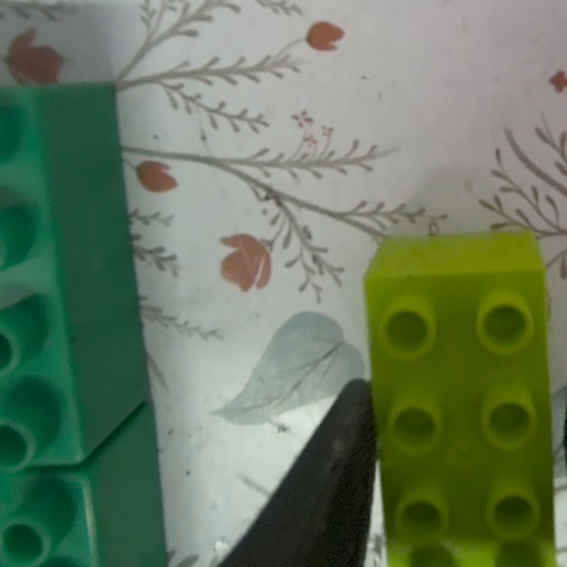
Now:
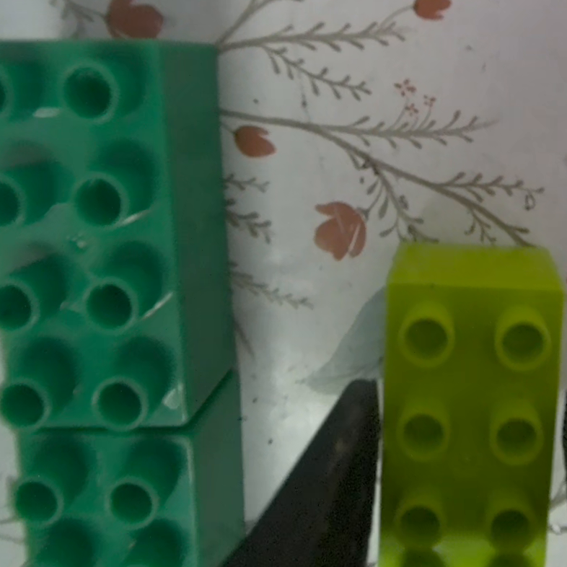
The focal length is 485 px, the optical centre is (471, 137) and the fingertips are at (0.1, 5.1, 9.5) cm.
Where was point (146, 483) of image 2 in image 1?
[36, 523]
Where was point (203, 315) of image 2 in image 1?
[101, 352]
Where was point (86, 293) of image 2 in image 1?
out of view
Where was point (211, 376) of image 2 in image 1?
[116, 412]
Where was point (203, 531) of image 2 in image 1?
[113, 565]
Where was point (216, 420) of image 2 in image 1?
[123, 455]
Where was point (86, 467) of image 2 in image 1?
out of view
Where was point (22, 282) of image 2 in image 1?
out of view
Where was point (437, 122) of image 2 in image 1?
[336, 152]
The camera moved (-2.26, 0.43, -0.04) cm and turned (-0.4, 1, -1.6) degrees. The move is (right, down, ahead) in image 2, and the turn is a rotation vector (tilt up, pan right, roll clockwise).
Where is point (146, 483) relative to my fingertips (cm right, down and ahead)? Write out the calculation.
Match in image 1: (36, 523)
Lens distortion: small
Without the rotation = (36, 523) rotated by (0.4, -1, 1.6) degrees = (12, 511)
Parallax in x = 12 - 146 = -134 px
Pixels from centre = 12 - 471 = -459 px
Depth = (focal length * move right - pixels from centre * move ahead) / parallax = (485 * (-2.26) - (-459) * (-0.04)) / (-134) = (-1096.1 - 18.36) / (-134) = -1114.46 / (-134) = 8.3 cm
Right of the camera ≈ -5.6 cm
Down from the camera ≈ 5.6 cm
Offset = (right, down, depth) - fingertips = (-5.6, 5.6, 8.3) - (0.1, 5.1, 9.5) = (-5.7, 0.5, -1.2) cm
If I closed now, would that point be between the fingertips? no
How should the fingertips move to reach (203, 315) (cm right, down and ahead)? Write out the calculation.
Match in image 1: (101, 352)
Lens distortion: small
Without the rotation = (101, 352) rotated by (0.4, -1, 1.6) degrees = (83, 340)
Parallax in x = 83 - 203 = -120 px
Pixels from centre = 83 - 471 = -388 px
Depth = (focal length * move right - pixels from centre * move ahead) / parallax = (485 * (-2.26) - (-388) * (-0.04)) / (-120) = (-1096.1 - 15.52) / (-120) = -1111.62 / (-120) = 9.3 cm
Right of the camera ≈ -5.2 cm
Down from the camera ≈ 3.2 cm
Offset = (right, down, depth) - fingertips = (-5.2, 3.2, 9.3) - (0.1, 5.1, 9.5) = (-5.3, -1.9, -0.2) cm
If I closed now, would that point be between the fingertips? no
